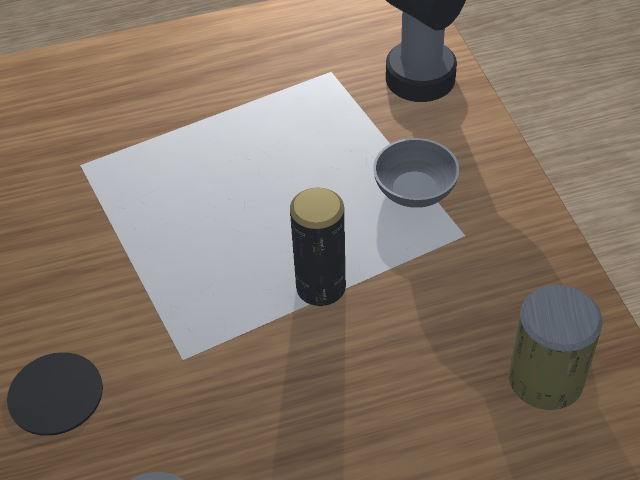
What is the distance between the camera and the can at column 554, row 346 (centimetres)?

92.6cm

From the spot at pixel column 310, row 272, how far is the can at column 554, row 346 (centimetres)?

25.9cm

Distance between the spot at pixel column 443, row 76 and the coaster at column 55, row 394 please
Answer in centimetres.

59.5cm

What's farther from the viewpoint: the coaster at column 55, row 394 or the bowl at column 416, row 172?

The bowl

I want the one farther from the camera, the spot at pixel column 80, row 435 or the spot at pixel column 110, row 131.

The spot at pixel column 110, row 131

